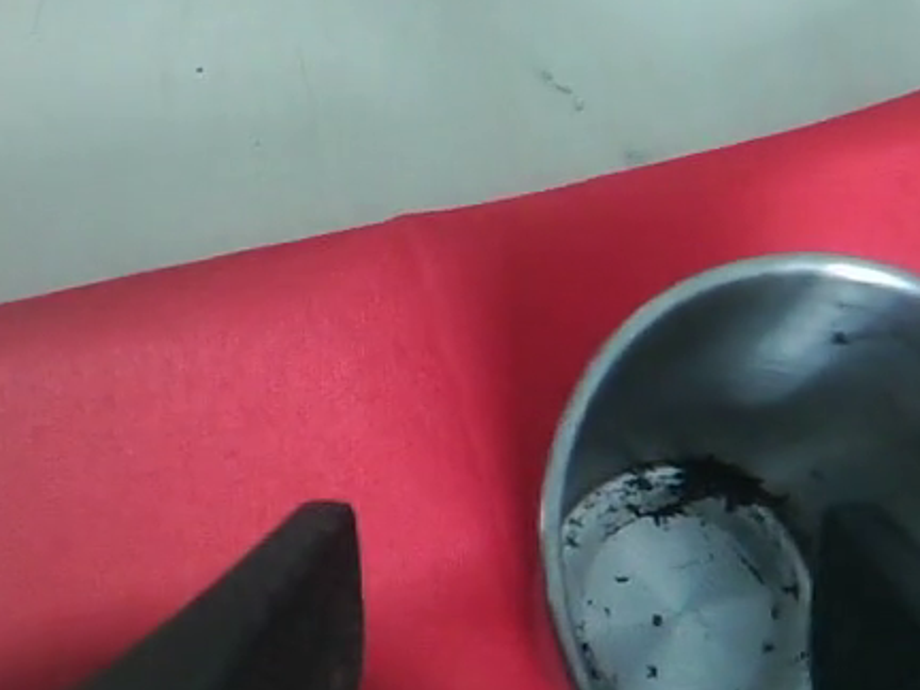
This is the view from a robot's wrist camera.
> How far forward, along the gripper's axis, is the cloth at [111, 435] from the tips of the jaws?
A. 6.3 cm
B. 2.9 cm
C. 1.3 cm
A
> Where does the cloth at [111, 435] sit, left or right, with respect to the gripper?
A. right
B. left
B
